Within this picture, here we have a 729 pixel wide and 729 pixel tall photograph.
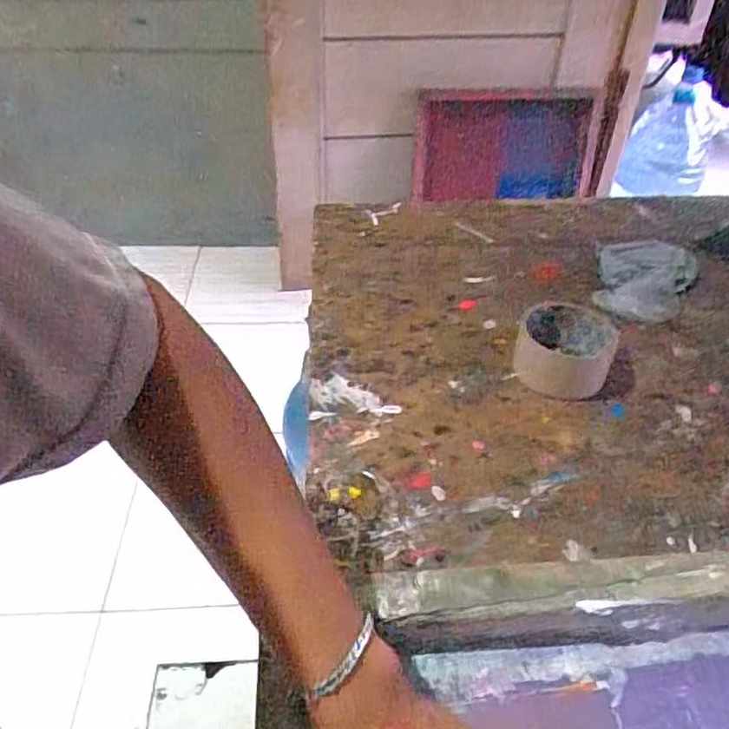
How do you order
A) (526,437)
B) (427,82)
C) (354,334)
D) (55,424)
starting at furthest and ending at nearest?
1. (427,82)
2. (354,334)
3. (526,437)
4. (55,424)

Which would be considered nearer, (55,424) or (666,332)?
(55,424)

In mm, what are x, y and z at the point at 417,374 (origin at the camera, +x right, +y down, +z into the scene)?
(49, 9, 595)

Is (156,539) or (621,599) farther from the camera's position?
(156,539)

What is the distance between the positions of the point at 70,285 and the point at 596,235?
0.643 metres

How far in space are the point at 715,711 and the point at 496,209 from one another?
634 millimetres

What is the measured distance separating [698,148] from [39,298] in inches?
77.69

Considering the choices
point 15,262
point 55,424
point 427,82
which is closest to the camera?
point 15,262

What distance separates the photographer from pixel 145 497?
3.304ft

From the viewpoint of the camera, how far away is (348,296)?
695 millimetres

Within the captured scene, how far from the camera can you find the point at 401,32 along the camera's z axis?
1386 millimetres

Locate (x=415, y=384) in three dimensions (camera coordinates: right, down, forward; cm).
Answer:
(4.6, 1.8, 58.5)

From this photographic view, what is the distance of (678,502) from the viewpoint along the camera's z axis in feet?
1.605

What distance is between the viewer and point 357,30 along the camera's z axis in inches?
51.06

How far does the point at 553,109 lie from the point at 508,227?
0.992m

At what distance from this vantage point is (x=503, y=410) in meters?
0.562

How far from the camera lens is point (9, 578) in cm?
105.9

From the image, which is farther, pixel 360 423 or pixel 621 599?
pixel 360 423

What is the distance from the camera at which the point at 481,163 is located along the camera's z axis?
5.886 ft

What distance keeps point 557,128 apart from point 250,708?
163.8cm

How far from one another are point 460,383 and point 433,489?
12.7 centimetres

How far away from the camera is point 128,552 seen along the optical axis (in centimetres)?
105.7

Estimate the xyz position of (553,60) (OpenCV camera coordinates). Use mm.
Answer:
(436, -702, 1483)
